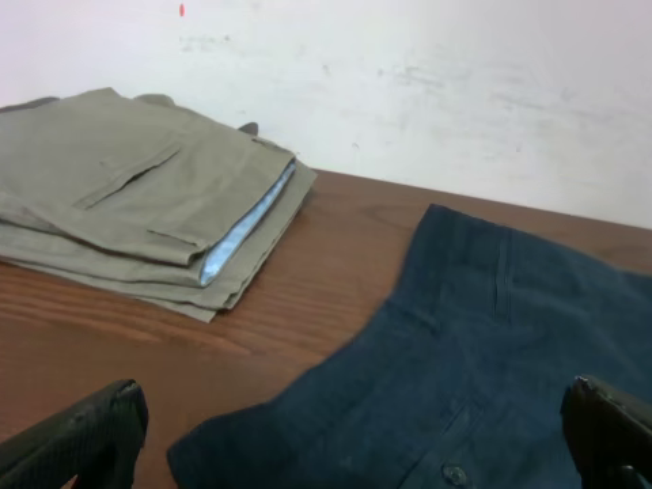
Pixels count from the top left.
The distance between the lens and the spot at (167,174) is 44 cm.
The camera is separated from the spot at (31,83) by 57 cm.
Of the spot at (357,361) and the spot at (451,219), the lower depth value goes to the spot at (357,361).
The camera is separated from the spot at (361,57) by 52 cm.
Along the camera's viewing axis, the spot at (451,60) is 52 cm out.
